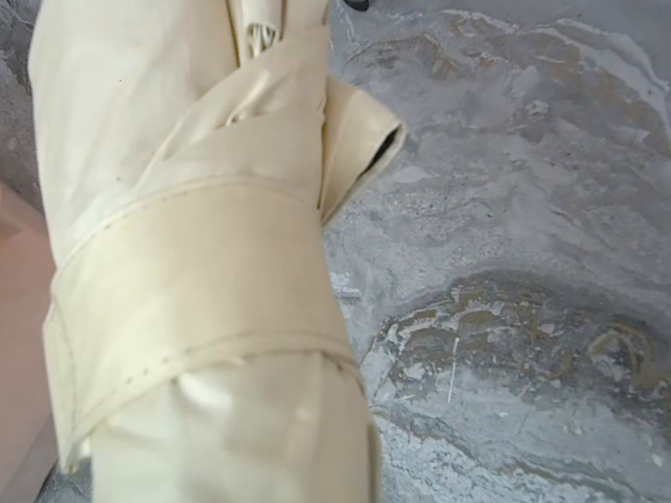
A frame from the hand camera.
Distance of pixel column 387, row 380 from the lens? 0.254 meters
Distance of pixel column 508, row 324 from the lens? 0.248 meters
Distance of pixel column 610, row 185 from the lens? 0.255 meters
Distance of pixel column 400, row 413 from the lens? 0.248 meters
